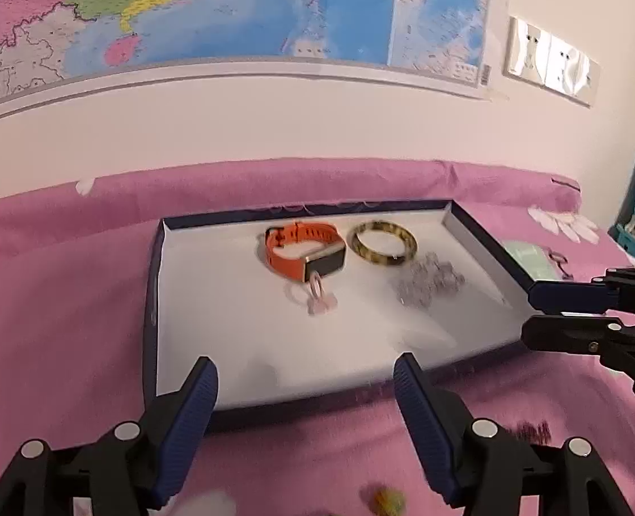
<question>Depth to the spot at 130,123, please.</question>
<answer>30.1 centimeters</answer>
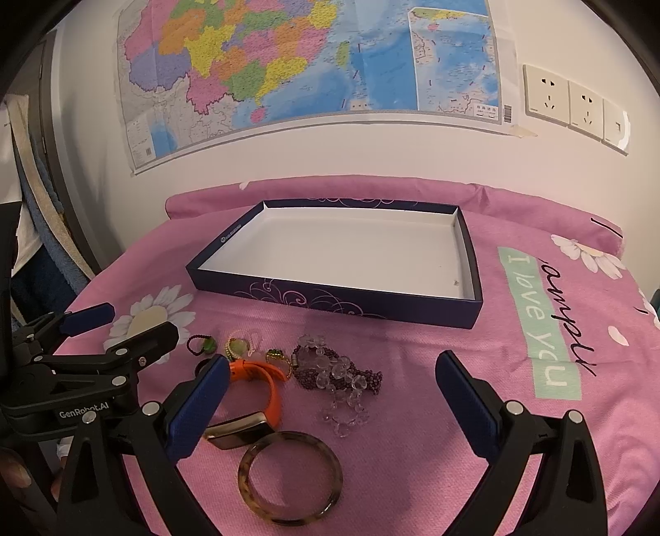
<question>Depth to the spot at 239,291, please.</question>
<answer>24.6 centimeters</answer>
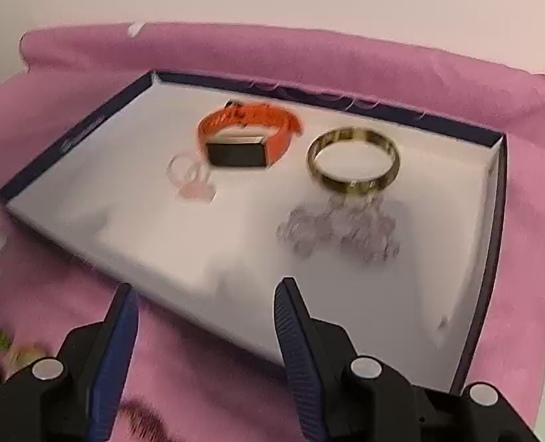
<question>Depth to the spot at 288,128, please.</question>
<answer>27.6 centimeters</answer>
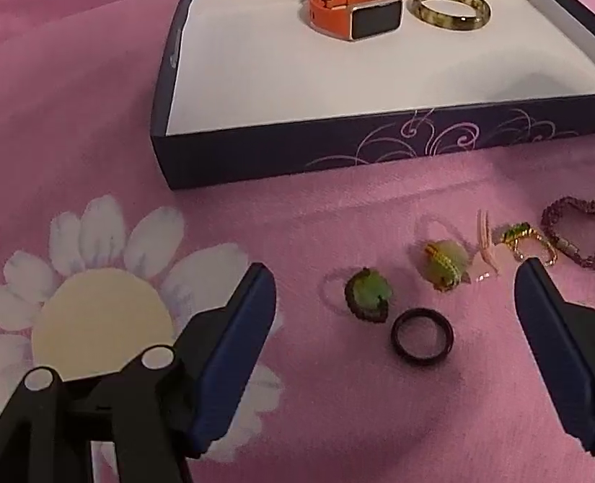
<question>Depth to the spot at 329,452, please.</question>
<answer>13.3 centimeters</answer>
